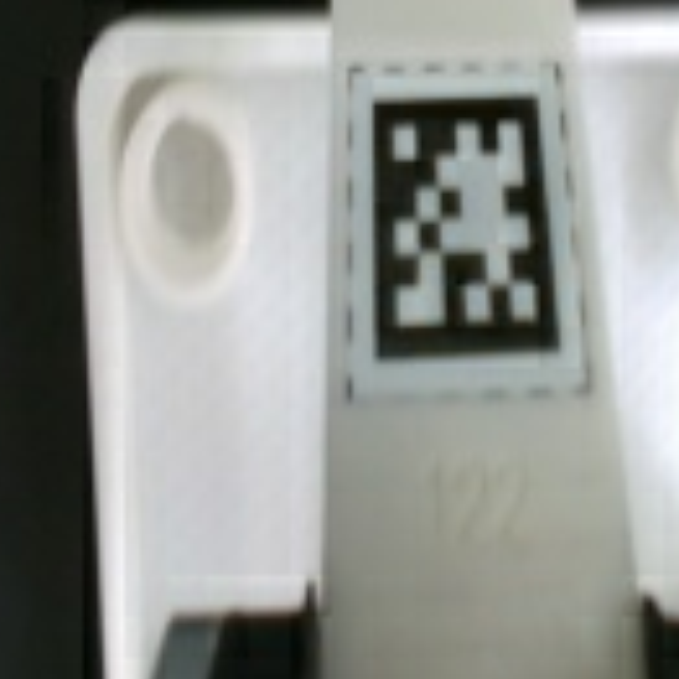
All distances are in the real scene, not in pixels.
- From the point at x=204, y=23, how far is the point at x=2, y=235?
- 67 mm.
- I'm wondering how far the point at x=38, y=282 is from the point at x=235, y=583.
- 76 mm.
- Estimate the distance from the camera to the point at x=235, y=583.
- 258 mm.
- Length of the straight line joining the point at x=80, y=28 and the point at x=85, y=650?
- 104 mm.
- Let me know the depth of the point at x=80, y=28.
- 235 mm.
- Compute the depth of the point at x=2, y=235 in camera coordinates.
- 241 mm.
